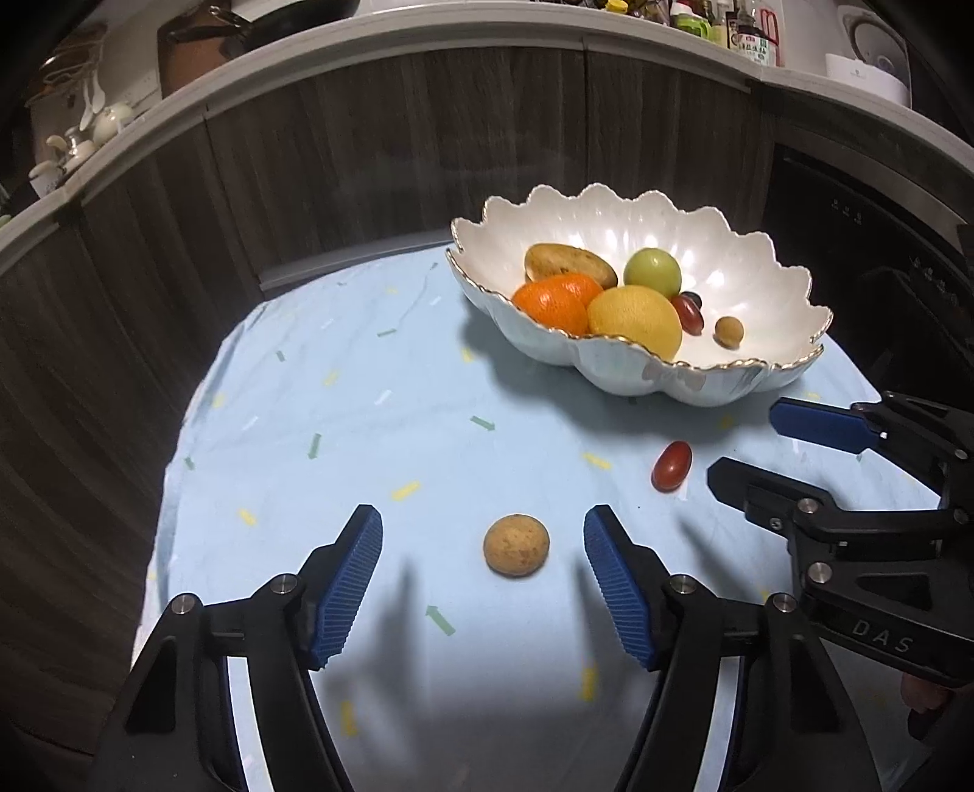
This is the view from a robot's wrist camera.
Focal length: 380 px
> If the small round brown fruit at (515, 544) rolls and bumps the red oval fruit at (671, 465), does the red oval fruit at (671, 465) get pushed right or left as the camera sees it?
right
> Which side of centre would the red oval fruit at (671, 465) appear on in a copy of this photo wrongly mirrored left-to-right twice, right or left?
right
